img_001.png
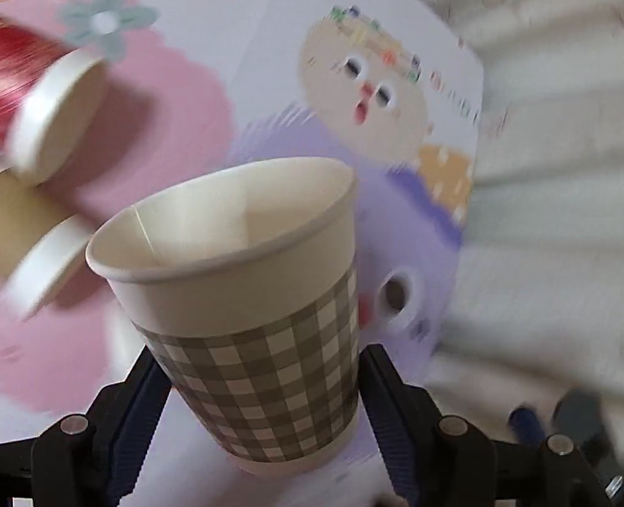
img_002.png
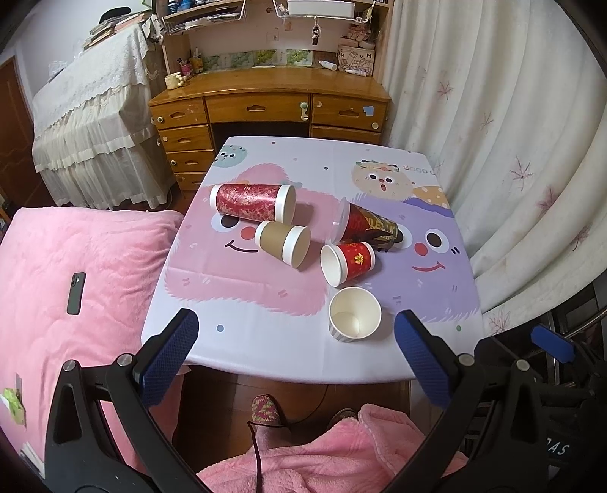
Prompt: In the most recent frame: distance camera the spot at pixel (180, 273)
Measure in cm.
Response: around 43.5 cm

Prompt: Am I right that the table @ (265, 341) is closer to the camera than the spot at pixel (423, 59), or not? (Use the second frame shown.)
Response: yep

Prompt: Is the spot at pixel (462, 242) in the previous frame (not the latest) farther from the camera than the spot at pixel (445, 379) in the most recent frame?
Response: yep

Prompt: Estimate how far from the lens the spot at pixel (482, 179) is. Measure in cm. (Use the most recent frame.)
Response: around 47.1 cm

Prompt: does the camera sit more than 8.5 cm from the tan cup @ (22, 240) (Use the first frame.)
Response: yep

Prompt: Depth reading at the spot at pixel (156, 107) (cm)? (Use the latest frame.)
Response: around 109.8 cm

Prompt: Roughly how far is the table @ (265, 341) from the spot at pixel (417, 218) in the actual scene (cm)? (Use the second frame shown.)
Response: around 47.7 cm

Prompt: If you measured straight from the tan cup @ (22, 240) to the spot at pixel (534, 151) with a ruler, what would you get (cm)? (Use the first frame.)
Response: around 59.2 cm

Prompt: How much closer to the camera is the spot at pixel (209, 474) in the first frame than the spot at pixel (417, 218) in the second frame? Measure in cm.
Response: 25.4 cm

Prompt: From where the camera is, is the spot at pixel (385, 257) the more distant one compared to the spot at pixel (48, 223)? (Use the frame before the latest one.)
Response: yep

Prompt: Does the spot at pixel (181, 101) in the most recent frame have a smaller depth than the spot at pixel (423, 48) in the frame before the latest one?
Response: nope

